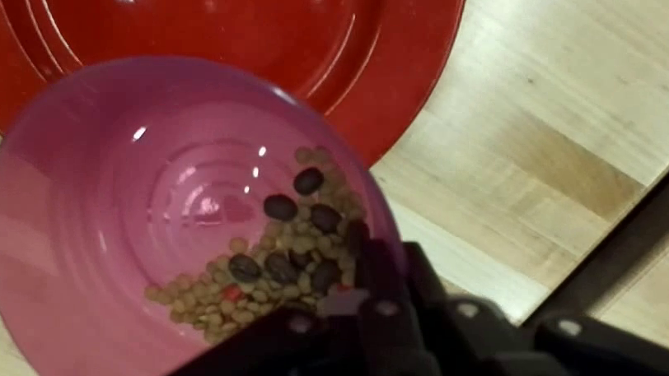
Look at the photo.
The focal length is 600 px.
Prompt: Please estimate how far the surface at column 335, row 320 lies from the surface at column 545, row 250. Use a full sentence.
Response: The surface at column 545, row 250 lies at a distance from the surface at column 335, row 320 of about 27.6 cm.

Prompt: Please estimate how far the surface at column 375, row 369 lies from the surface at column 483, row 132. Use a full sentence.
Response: The surface at column 483, row 132 lies at a distance from the surface at column 375, row 369 of about 26.3 cm.

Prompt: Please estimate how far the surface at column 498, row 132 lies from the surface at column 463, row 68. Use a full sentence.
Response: The surface at column 463, row 68 lies at a distance from the surface at column 498, row 132 of about 4.2 cm.

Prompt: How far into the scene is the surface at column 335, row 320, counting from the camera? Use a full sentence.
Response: The surface at column 335, row 320 lies at roughly 12.9 cm from the camera.

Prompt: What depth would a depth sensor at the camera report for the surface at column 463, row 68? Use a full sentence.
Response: The distance from the camera to the surface at column 463, row 68 comes out to 32.8 cm.

